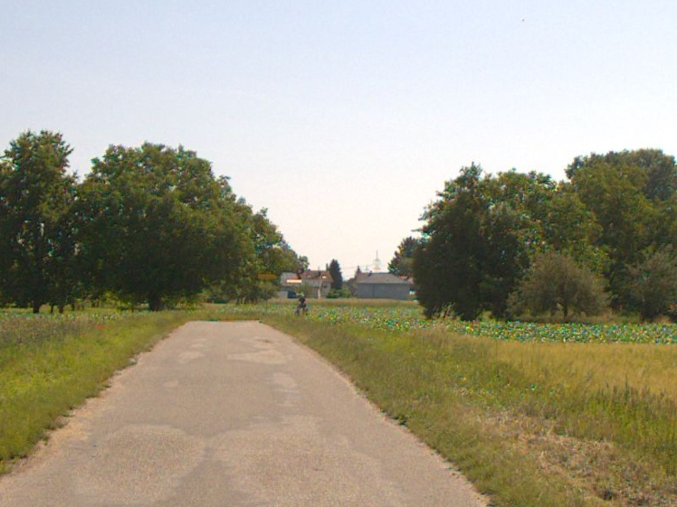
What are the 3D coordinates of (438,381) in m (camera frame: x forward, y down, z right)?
(18.24, 1.53, 1.25)

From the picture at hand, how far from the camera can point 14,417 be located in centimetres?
1419

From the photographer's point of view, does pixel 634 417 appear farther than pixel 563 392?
No

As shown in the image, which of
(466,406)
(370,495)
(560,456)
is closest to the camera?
(370,495)

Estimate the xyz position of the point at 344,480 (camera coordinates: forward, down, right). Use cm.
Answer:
(1101, 164, 5)

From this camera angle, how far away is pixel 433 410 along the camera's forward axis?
51.8ft

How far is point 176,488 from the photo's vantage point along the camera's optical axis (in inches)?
413

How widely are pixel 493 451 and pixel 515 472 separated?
1204 millimetres

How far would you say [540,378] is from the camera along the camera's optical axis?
1797 cm

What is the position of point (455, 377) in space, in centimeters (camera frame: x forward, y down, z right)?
(1910, 155, 152)

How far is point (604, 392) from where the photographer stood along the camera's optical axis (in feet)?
49.6

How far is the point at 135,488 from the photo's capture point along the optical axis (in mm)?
10548

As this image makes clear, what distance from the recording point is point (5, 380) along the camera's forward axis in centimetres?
1951

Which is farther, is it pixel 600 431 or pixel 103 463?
pixel 600 431

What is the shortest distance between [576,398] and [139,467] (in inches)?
233

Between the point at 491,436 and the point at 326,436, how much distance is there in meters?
1.88

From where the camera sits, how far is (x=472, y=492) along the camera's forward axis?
10658 mm

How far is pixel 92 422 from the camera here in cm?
1562

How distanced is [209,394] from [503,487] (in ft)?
30.4

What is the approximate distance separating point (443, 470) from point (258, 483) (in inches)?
68.8

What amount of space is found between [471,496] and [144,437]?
463 cm

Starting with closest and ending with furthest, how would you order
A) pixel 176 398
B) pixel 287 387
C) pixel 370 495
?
pixel 370 495 → pixel 176 398 → pixel 287 387

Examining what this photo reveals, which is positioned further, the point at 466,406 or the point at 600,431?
the point at 466,406
